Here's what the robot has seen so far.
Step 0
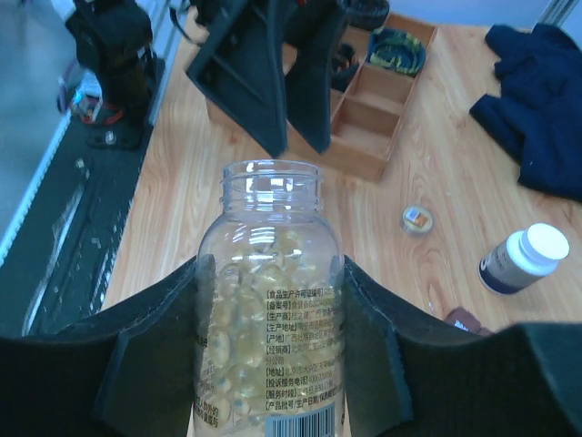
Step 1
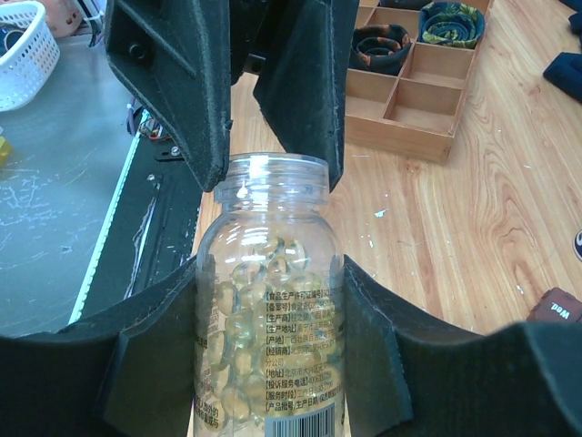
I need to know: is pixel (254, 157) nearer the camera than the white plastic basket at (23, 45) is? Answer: Yes
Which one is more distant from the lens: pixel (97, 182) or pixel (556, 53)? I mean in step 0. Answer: pixel (556, 53)
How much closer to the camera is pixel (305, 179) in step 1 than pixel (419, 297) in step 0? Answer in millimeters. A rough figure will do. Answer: 286
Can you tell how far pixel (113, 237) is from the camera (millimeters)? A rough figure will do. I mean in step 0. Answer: 408
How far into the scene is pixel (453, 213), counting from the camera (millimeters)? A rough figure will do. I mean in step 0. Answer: 456
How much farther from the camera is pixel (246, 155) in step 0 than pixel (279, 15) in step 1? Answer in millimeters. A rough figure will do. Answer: 346
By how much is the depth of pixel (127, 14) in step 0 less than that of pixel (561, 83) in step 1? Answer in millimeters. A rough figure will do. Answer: 73
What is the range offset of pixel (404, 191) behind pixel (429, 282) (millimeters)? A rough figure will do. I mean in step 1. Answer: 65
